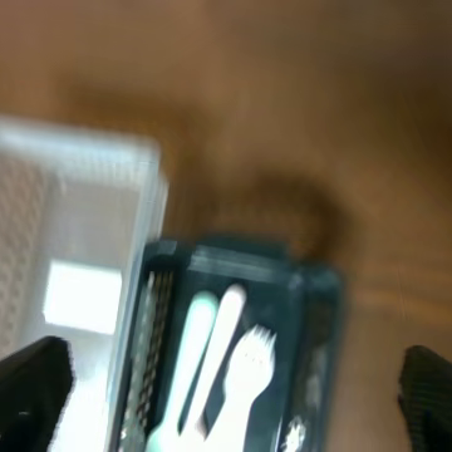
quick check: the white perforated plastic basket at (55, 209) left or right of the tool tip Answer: It's left for the white perforated plastic basket at (55, 209).
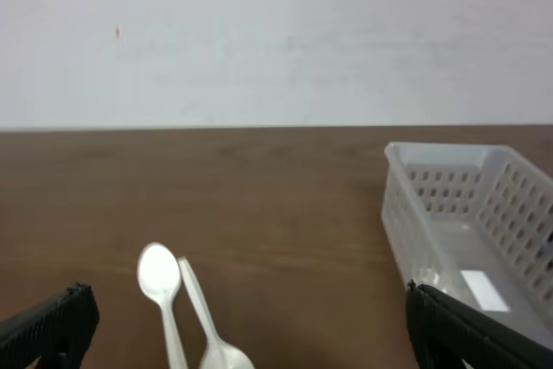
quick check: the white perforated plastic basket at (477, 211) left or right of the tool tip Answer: It's right for the white perforated plastic basket at (477, 211).
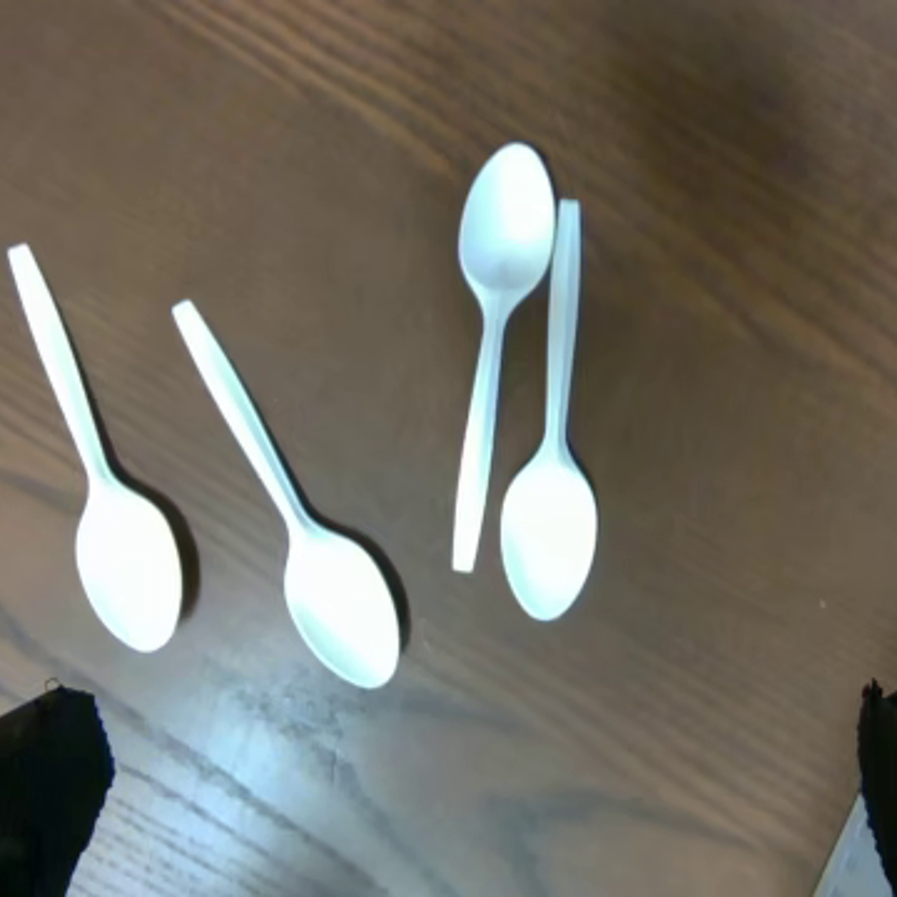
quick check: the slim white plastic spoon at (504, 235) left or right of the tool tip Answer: It's right for the slim white plastic spoon at (504, 235).
